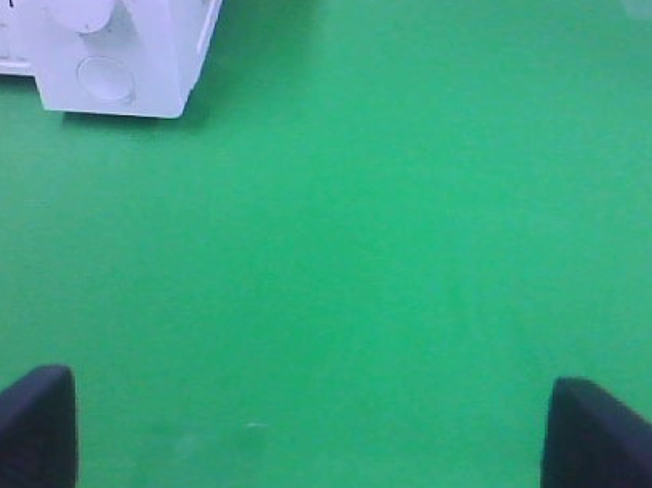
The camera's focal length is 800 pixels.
[request] i need the depth for the round button seen at [103, 76]
In inches, please. Roughly is fine.
[reply] 19 in
[request] Would a ruler show the round button seen at [103, 76] as wider than 2 in? True or false?
[reply] false
